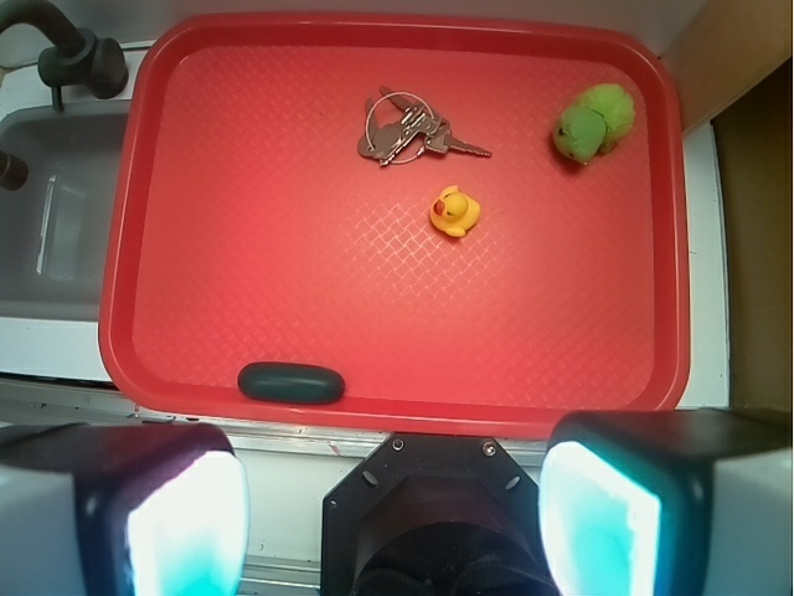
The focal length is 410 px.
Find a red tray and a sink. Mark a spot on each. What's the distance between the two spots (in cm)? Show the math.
Red tray: at (124, 311), depth ≈ 30.0 cm
Sink: at (56, 212), depth ≈ 32.5 cm
Offset across the image ≈ 11.4 cm
Depth offset = 32.5 - 30.0 = 2.5 cm
Total distance = √(offset across the image² + depth offset²) = √(11.4² + 2.5²) = 11.7 cm
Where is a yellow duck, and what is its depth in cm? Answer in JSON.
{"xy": [455, 212], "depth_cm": 29.2}
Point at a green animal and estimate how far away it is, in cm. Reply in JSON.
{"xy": [594, 124], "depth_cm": 28.6}
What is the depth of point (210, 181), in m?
0.31
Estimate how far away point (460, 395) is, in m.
0.29
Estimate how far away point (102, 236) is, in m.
0.32
